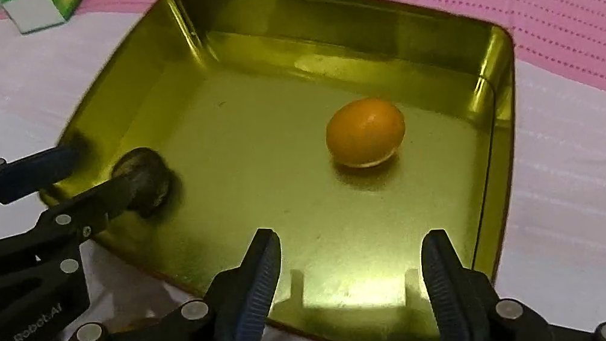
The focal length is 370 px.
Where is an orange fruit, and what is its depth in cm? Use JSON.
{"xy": [366, 132], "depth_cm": 17.3}
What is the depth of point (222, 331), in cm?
7.0
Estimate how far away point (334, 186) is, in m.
0.201
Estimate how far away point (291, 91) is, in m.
0.234
